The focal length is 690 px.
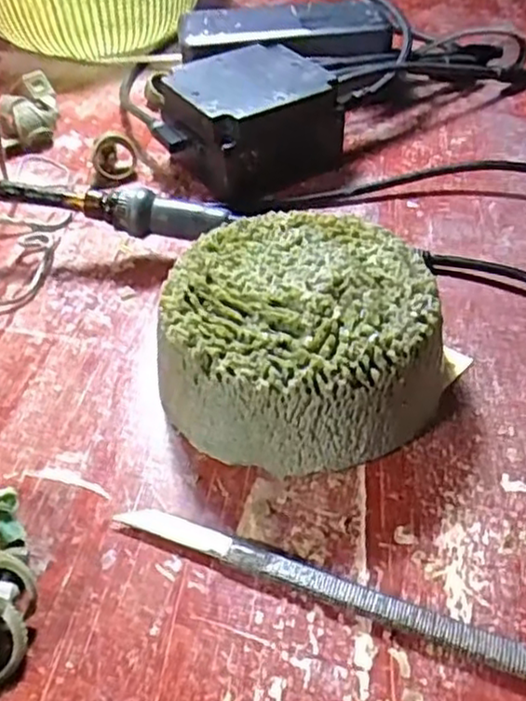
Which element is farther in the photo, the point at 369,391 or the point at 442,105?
the point at 442,105

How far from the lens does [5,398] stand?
281 millimetres

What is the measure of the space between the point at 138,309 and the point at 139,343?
0.02 m

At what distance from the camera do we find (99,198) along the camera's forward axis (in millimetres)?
323

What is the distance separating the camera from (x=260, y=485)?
244 millimetres

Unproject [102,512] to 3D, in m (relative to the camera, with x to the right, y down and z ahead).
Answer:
(-0.054, 0.055, 0.240)

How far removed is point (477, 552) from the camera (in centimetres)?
22.0

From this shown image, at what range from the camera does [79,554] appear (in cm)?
22.9

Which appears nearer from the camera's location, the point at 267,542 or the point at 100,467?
the point at 267,542

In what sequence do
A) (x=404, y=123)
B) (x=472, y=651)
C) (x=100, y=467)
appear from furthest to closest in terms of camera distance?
(x=404, y=123) > (x=100, y=467) > (x=472, y=651)

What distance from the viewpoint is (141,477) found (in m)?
0.25

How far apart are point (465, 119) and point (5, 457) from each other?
0.33 metres

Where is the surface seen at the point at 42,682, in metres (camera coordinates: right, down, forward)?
(-0.062, 0.094, 0.201)

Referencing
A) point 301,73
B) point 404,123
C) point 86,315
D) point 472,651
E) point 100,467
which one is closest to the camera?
point 472,651

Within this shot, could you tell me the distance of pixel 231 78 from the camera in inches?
14.48

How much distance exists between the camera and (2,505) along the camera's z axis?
0.750 feet

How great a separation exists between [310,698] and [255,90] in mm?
283

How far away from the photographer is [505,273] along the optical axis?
0.31m

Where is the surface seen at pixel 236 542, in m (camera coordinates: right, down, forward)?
(-0.008, 0.062, 0.226)

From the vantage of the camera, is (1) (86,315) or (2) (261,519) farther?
(1) (86,315)

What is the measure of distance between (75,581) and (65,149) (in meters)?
0.29

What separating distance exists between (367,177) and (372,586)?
239 millimetres

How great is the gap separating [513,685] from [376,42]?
35.8 centimetres
